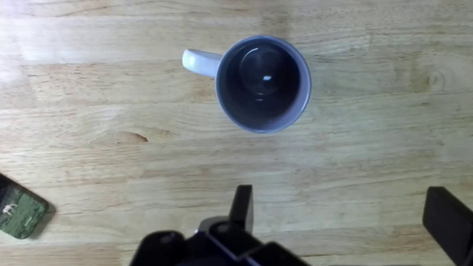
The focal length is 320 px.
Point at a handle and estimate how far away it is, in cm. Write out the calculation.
Pixel: (200, 61)
Endpoints: (198, 73), (203, 51)
Span in the image = √((203 − 198)² + (73 − 51)²) = 23 px
Physical span ≈ 2.2 cm
Distance from the camera = focal length × physical span ÷ span in the image = 320 × 2.2 ÷ 23 = 30.6 cm
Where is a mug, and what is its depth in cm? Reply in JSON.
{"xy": [260, 72], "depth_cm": 39.6}
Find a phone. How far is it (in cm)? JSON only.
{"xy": [23, 207], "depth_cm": 44.1}
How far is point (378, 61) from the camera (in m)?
0.41
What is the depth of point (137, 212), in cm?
46.5
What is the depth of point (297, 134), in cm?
43.4
